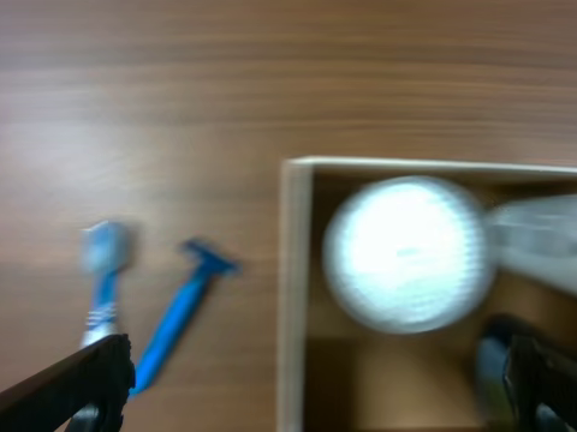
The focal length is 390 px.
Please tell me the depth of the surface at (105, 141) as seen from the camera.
about 11 in
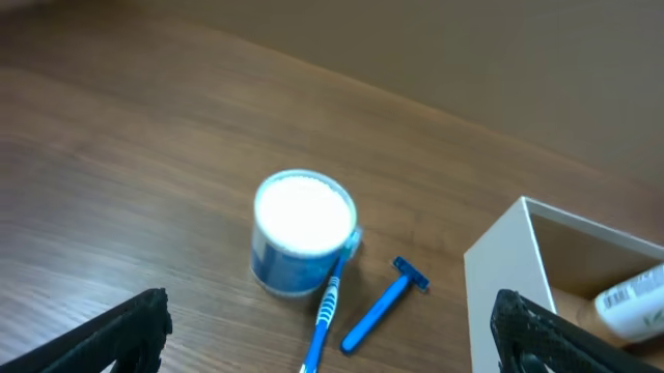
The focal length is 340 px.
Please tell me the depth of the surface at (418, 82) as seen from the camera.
about 23 in
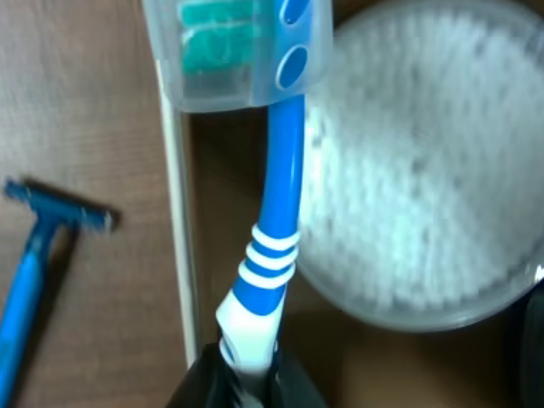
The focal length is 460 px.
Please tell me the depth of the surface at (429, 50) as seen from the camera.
about 4 in
